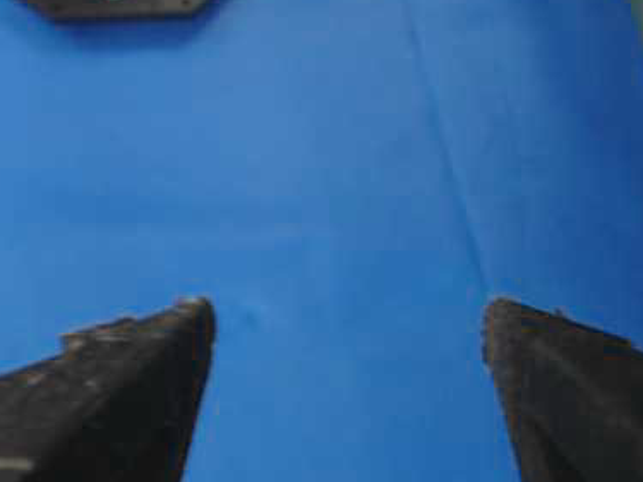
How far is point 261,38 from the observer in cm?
56.3

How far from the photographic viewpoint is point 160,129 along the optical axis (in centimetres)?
52.7

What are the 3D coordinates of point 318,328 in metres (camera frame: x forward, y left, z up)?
(0.495, 0.002, -0.039)

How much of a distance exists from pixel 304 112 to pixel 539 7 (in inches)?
6.04

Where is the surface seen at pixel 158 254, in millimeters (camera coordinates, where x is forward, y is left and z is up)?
(497, 72, -6)

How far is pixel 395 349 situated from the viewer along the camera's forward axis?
497 millimetres

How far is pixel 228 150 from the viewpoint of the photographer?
52.9 centimetres

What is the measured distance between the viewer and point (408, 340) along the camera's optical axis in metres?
0.50

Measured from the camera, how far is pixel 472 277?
0.52 meters

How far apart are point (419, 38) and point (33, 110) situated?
0.20 metres

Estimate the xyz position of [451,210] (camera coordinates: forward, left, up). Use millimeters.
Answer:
(535, -63, 15)

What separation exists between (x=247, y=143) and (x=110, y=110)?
0.07 m

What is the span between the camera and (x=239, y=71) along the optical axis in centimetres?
55.2

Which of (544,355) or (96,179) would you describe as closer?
(544,355)

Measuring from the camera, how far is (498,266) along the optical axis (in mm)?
524

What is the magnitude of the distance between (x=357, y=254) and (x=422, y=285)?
1.31 inches

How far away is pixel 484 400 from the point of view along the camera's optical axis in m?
0.49

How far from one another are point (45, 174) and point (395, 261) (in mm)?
164

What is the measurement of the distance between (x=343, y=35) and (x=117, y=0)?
115mm

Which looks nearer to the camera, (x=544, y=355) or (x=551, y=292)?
(x=544, y=355)
